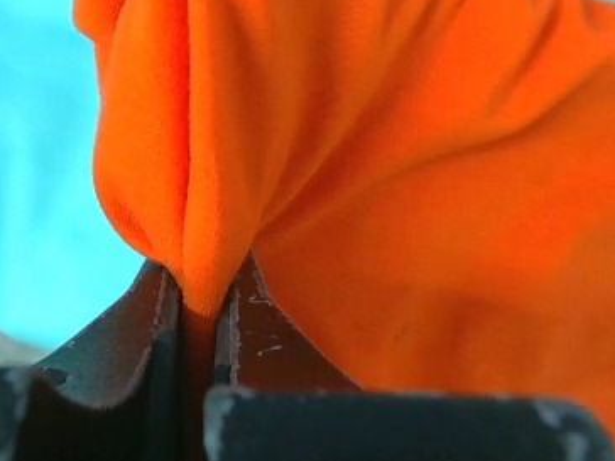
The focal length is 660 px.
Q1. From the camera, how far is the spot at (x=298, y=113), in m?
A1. About 0.130 meters.

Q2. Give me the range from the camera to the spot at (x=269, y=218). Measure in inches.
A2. About 5.4 inches from the camera.

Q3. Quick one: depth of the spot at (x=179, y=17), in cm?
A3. The depth is 11.1 centimeters.

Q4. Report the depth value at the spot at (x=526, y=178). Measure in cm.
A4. Around 17.9 centimeters.

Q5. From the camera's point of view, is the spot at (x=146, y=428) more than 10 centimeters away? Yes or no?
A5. No.

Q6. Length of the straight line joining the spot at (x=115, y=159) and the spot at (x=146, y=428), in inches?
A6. Somewhere around 2.6 inches.

